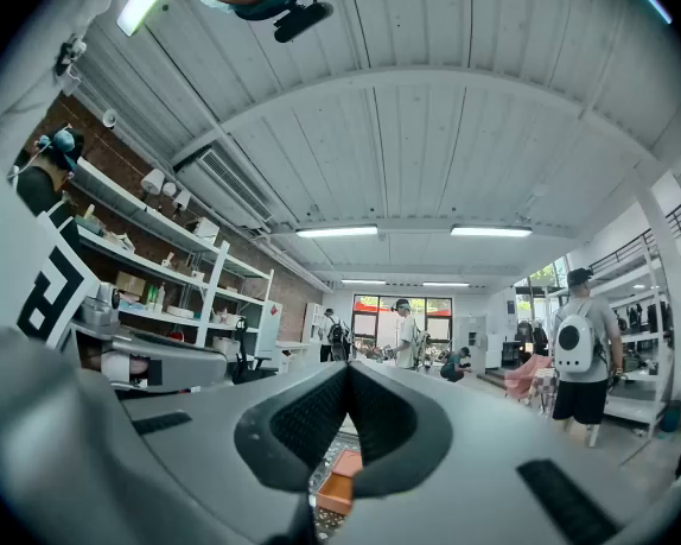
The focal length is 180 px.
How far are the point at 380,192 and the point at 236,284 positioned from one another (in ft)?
8.921

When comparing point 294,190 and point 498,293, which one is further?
point 498,293

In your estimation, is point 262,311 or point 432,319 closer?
point 262,311

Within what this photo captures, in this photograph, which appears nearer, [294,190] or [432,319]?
[294,190]

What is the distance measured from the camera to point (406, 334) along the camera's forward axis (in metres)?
2.058

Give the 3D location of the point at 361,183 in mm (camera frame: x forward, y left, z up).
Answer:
(2049, -248, 1093)

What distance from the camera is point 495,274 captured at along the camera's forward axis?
11.129 feet

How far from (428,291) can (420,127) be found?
473.2 cm

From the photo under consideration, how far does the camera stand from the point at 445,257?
136.09 inches

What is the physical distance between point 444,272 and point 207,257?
4.598 meters

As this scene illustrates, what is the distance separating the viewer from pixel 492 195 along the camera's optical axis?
5.611ft

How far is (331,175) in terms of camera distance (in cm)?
198.1

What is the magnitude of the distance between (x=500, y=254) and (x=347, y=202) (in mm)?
3295

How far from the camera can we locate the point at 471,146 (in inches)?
49.42

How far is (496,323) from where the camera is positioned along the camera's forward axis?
162.26 inches

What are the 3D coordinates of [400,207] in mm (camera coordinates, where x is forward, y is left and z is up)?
(2334, -831, 915)

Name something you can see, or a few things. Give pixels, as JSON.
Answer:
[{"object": "box", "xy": [333, 486]}]

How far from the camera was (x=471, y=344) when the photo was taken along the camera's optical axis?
4221 mm
